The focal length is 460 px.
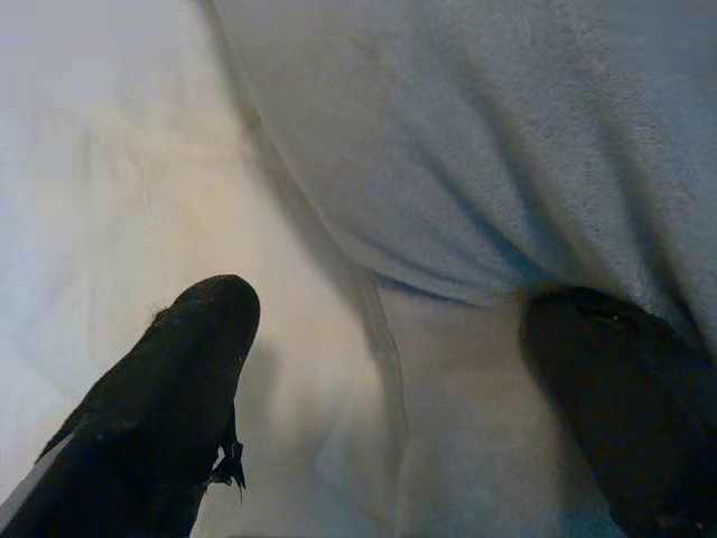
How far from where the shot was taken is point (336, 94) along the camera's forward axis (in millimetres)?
99

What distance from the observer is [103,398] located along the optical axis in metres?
0.06

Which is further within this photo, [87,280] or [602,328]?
[87,280]

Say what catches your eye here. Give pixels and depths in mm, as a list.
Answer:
- pillow [504,147]: 79 mm

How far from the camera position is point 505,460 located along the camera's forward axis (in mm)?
94

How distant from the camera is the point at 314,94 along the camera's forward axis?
0.10 m

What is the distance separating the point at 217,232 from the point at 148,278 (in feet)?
0.10

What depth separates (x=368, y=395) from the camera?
0.515 feet

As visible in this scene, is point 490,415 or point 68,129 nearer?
point 490,415

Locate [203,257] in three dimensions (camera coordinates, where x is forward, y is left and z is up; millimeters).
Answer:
(178, 62, 6)

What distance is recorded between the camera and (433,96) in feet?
0.27

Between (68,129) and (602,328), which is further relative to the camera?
(68,129)

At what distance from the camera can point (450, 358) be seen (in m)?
0.11

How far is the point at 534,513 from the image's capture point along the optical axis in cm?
8.9

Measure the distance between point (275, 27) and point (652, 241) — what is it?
96 mm

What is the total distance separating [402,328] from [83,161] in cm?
16.3

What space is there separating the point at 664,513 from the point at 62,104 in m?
0.26

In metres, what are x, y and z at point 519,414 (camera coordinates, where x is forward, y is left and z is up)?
(0.096, -0.033, -0.030)
